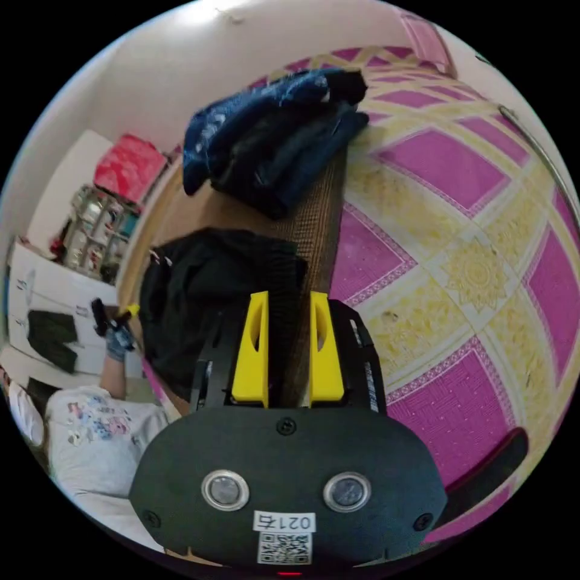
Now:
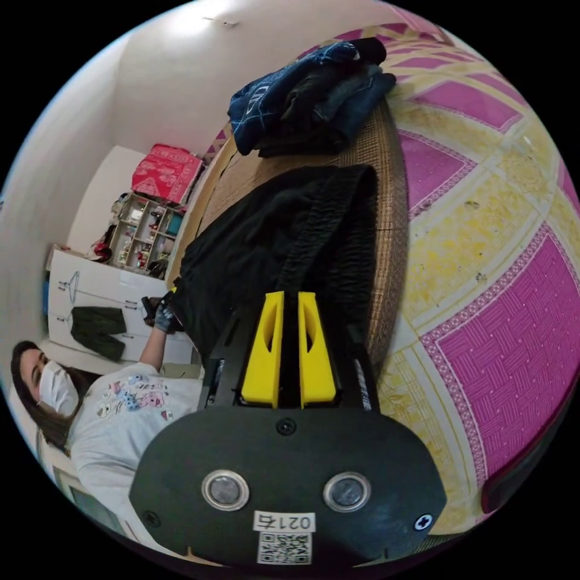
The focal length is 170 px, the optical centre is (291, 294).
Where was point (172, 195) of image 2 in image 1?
[131, 193]
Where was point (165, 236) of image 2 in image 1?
[119, 237]
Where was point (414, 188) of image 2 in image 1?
[336, 289]
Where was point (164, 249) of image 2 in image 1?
[116, 252]
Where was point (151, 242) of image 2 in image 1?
[105, 243]
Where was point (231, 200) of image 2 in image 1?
[180, 230]
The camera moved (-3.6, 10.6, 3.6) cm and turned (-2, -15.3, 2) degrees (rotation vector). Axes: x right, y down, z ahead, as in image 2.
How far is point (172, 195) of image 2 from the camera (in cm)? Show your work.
Match in image 1: (131, 193)
Lens distortion: too large to triangulate
Depth ≈ 214.2 cm
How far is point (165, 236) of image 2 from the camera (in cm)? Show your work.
Match in image 1: (119, 237)
Lens distortion: too large to triangulate
Depth ≈ 249.0 cm
